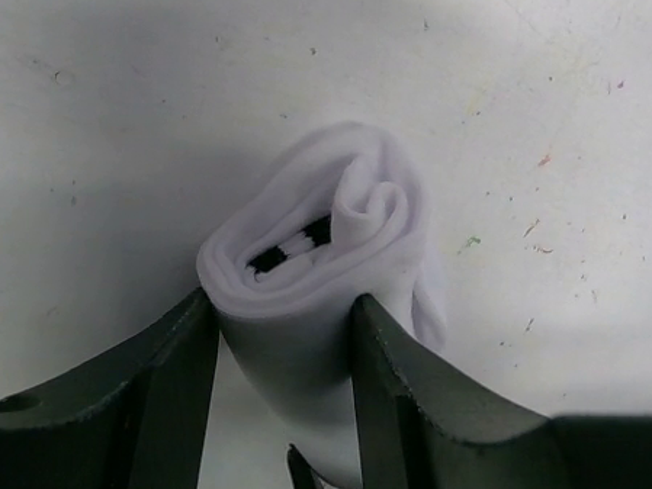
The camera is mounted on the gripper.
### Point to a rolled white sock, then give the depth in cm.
(330, 231), 14.9cm

